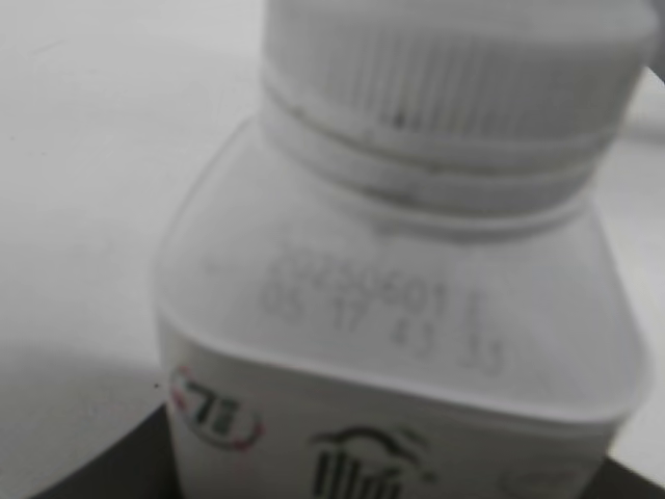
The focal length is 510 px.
I'd like the distance from the camera to pixel (94, 361). Measure in centimeters.
15.5 cm

Seen from the camera, which is farther off, pixel (137, 320) or pixel (41, 458)?
Pixel (137, 320)

Tell me which of pixel (1, 233) and pixel (83, 375) is more distant from the lens.
Pixel (1, 233)

How far does pixel (22, 315) lie from the point of view of this shot? Measure in centimeters.
16.2 cm

Now find how far pixel (137, 320) is from pixel (83, 375). Measure in centimeters.
2.2 cm

Where along the depth axis is pixel (126, 281), counting from the camera? Measure in centimeters.
17.7 cm

Using depth, how far is pixel (1, 233) from pixel (126, 281)? Measure in centimeters.
4.9 cm

